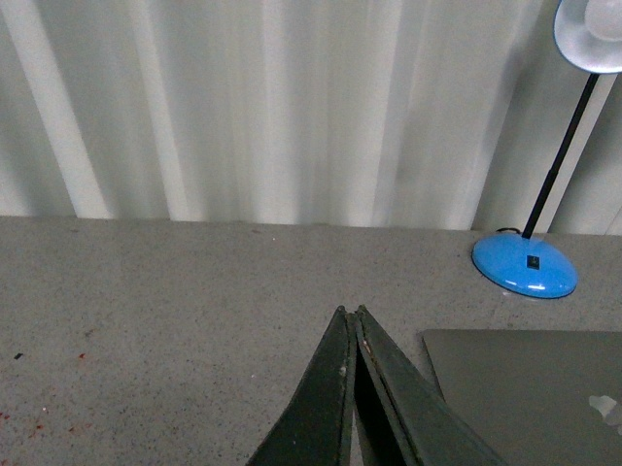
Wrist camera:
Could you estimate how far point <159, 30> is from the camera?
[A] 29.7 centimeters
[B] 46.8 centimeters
B
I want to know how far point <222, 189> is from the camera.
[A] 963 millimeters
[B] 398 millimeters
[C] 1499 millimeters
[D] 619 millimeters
D
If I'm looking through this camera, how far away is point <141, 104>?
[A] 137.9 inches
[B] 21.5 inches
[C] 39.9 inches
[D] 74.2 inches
B
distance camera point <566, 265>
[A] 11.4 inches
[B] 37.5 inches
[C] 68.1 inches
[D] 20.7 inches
D
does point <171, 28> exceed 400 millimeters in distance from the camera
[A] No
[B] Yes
B
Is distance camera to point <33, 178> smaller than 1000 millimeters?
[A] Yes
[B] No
A
